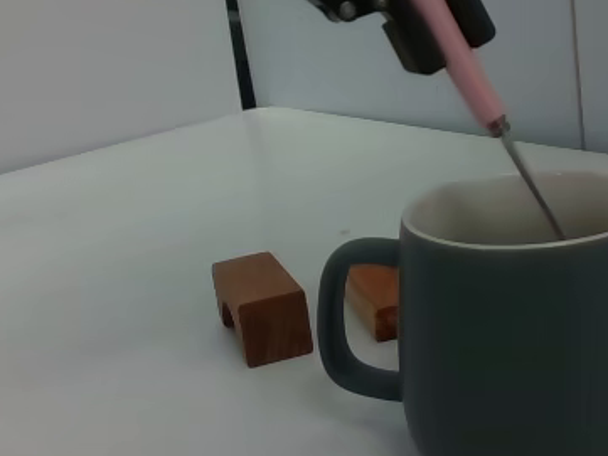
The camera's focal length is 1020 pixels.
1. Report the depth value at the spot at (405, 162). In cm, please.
About 74.2 cm.
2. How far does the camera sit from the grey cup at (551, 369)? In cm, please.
About 28.8 cm.
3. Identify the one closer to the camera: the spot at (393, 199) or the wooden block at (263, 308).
The wooden block at (263, 308).
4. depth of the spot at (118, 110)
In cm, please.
About 93.8 cm.
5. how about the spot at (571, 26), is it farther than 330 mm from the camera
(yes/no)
Yes.
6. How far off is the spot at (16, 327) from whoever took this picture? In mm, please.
About 525 mm.
